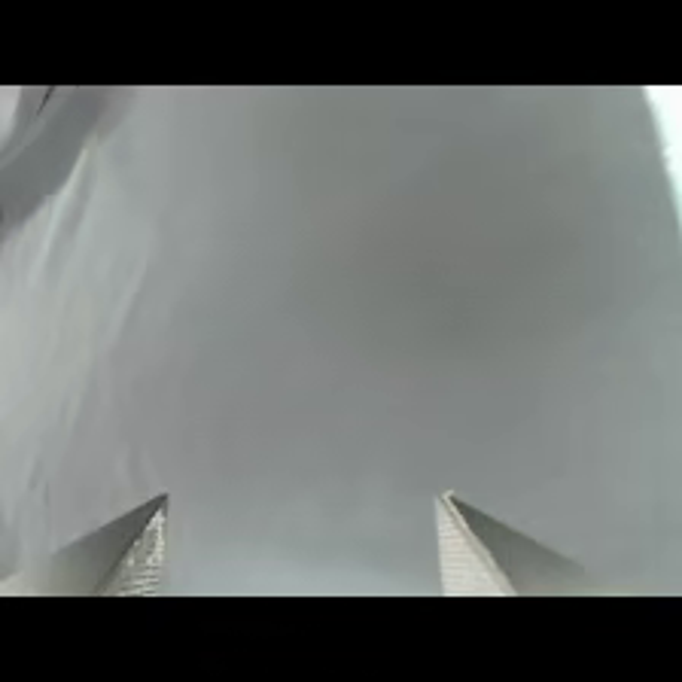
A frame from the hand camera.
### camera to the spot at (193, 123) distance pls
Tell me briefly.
The distance from the camera to the spot at (193, 123) is 34.2 centimetres.

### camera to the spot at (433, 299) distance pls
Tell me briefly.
The distance from the camera to the spot at (433, 299) is 27.4 centimetres.

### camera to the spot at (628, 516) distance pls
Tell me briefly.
The distance from the camera to the spot at (628, 516) is 24.2 centimetres.

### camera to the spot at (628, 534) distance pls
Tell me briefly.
The distance from the camera to the spot at (628, 534) is 24.4 centimetres.

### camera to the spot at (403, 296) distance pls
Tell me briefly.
The distance from the camera to the spot at (403, 296) is 28.3 centimetres.

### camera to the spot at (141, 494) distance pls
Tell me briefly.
The distance from the camera to the spot at (141, 494) is 42.3 centimetres.

